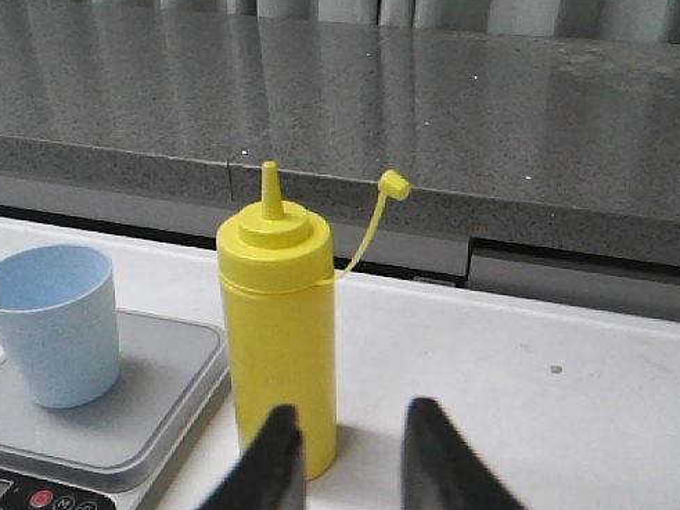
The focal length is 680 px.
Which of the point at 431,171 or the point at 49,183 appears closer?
the point at 431,171

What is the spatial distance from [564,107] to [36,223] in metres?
0.585

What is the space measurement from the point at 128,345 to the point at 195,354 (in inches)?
1.98

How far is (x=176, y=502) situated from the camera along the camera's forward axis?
1.341ft

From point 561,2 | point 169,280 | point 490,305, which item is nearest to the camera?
point 490,305

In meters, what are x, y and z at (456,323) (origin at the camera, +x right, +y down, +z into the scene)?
(0.098, 0.058, 0.571)

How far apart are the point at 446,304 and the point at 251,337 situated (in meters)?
0.273

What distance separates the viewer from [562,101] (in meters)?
0.777

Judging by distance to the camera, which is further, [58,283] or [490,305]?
[490,305]

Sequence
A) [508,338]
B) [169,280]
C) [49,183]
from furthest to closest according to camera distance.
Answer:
[49,183] > [169,280] > [508,338]

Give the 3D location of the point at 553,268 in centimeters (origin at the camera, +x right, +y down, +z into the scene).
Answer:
(18.5, 1.1, 58.8)

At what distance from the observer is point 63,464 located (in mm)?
396

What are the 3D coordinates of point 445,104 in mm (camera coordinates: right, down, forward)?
(119, -170, 773)

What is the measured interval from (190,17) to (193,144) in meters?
0.610

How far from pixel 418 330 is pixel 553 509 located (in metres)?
0.191

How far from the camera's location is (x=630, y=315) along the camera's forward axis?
1.901 ft

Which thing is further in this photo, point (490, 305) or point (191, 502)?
point (490, 305)

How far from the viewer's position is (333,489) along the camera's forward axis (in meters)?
0.418

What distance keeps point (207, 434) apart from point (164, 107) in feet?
1.424

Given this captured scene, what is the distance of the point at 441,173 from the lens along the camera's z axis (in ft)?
1.978

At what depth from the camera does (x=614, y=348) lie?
21.13 inches

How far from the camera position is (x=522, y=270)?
59.9 cm

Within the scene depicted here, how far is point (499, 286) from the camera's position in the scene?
614mm
